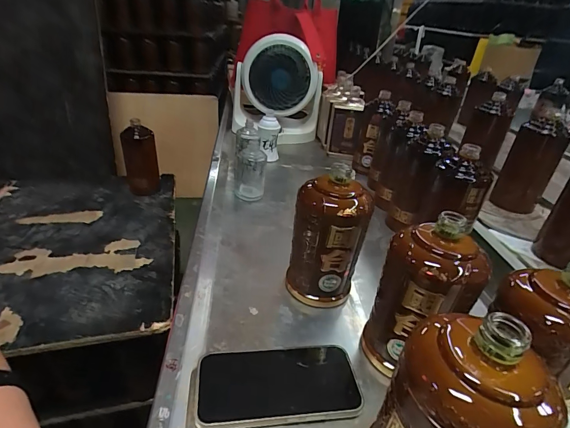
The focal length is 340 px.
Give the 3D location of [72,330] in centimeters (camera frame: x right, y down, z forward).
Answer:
(-33.2, 18.2, 53.7)

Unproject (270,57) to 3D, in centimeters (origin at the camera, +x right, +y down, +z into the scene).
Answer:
(-3.8, -39.9, 87.5)

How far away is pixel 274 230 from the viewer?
1.969ft

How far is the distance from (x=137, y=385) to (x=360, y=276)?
431mm

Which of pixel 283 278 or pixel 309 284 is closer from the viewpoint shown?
pixel 309 284

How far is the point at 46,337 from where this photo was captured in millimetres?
523

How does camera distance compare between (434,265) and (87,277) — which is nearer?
(434,265)

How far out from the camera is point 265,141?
0.821 m

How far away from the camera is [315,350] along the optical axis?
1.232 feet

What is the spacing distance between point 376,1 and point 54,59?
142.0cm

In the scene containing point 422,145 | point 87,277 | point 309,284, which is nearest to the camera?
point 309,284

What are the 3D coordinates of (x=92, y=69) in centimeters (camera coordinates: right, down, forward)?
(-77.2, -57.9, 138.0)

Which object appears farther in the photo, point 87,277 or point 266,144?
point 266,144

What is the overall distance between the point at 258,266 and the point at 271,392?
20.4 cm

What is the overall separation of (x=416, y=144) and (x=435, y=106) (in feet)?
1.264

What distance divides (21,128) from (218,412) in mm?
1686

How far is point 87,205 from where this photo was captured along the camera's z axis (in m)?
0.850

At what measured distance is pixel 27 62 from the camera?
4.475 ft

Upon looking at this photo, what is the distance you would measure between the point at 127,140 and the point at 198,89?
0.877m

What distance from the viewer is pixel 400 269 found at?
0.339 metres

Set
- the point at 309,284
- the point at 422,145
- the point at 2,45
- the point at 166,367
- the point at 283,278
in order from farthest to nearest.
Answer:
the point at 2,45 → the point at 422,145 → the point at 283,278 → the point at 309,284 → the point at 166,367

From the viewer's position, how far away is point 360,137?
859 mm

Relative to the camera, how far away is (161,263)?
0.690 m
